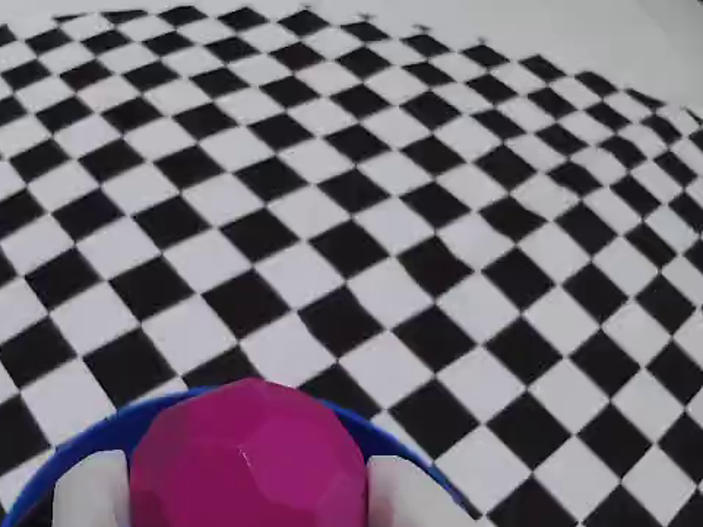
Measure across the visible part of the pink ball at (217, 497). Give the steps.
Physical span ≈ 3.6 cm
Opposite edges: (130, 497), (366, 497)
Span in the image = 366 − 130 = 236 px
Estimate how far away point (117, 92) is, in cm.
29.6
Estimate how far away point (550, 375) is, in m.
0.23
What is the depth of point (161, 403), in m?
0.17
